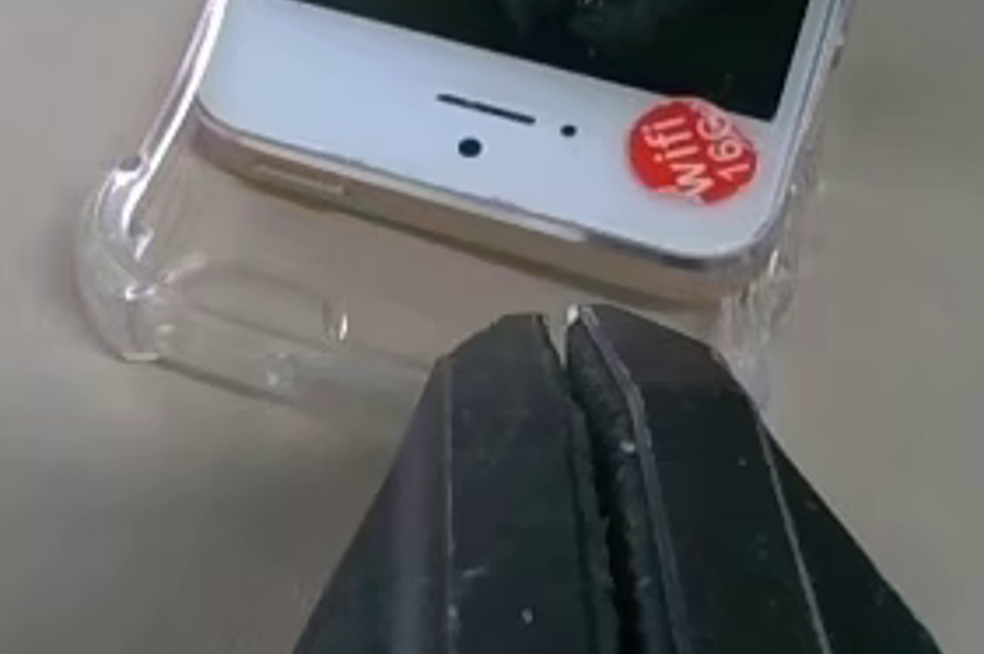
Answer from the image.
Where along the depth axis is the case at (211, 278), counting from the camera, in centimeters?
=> 11.3
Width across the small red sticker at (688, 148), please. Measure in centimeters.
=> 1.0
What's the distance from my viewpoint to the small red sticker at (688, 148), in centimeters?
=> 11.4
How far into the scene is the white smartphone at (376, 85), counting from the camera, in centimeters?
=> 11.8
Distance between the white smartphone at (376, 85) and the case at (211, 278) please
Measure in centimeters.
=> 2.2
